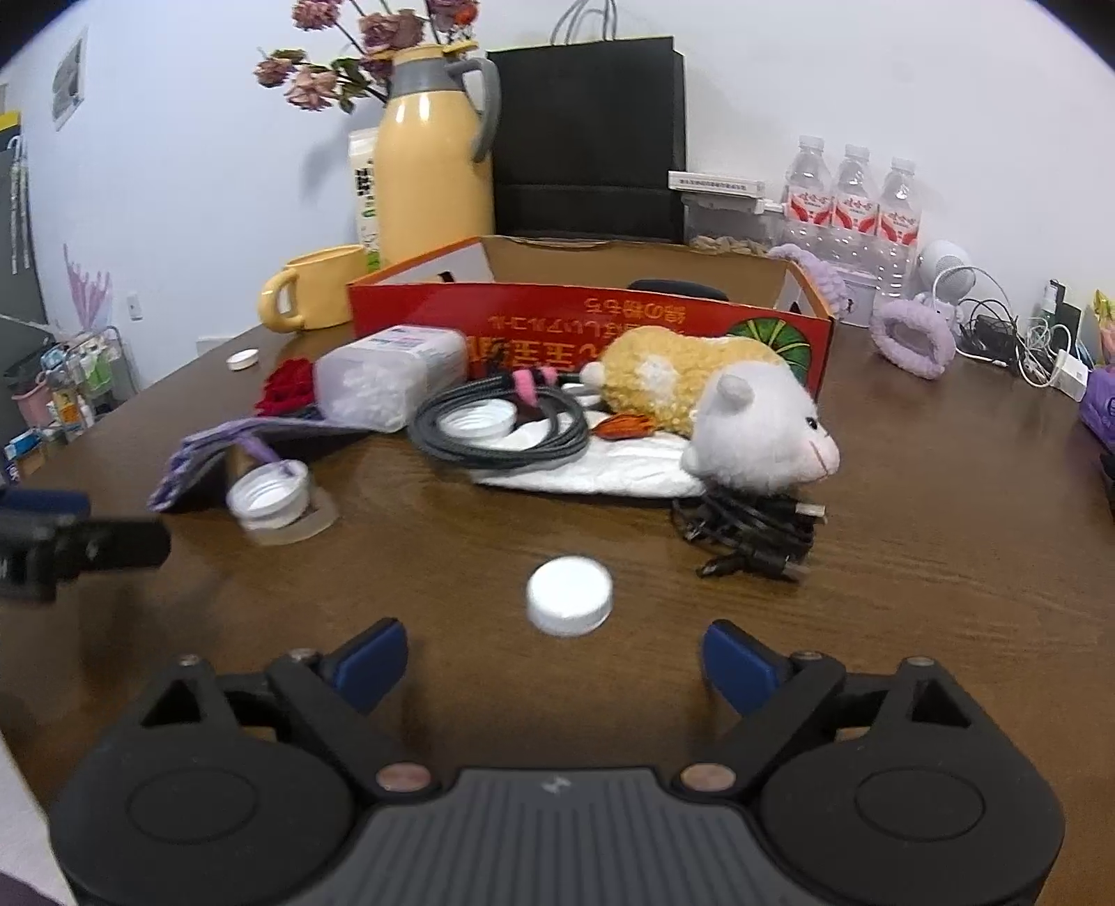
In reality, the white lid located at column 566, row 589 is 2.9 cm wide.
Measured from the camera, the white lid located at column 566, row 589 is 18.0 cm away.
Seen from the camera, of the plush toy located at column 760, row 438 and the cardboard box located at column 528, row 303 the further one is the cardboard box.
